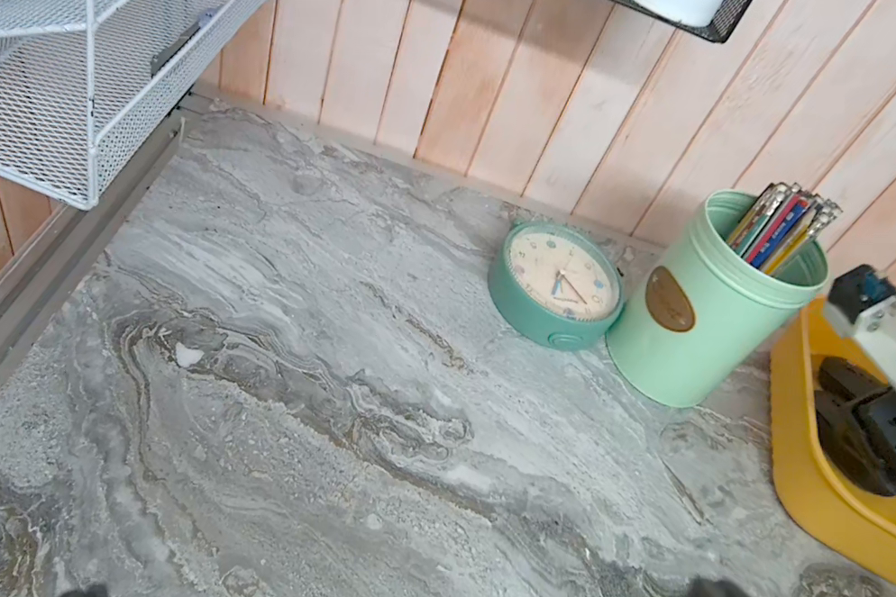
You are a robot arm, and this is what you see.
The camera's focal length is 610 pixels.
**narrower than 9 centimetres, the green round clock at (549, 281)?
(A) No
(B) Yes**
(A) No

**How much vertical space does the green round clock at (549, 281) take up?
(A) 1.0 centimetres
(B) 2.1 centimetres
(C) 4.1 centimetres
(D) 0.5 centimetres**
(C) 4.1 centimetres

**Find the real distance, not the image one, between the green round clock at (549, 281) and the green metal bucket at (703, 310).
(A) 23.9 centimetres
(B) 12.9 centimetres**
(B) 12.9 centimetres

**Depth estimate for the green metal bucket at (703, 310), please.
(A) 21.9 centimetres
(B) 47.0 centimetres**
(B) 47.0 centimetres

